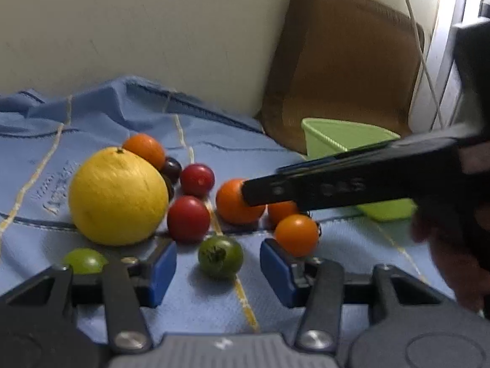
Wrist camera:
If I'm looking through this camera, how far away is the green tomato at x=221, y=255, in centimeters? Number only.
17.7
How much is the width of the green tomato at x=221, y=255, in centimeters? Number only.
2.7
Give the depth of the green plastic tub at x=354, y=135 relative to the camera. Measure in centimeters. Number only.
41.6
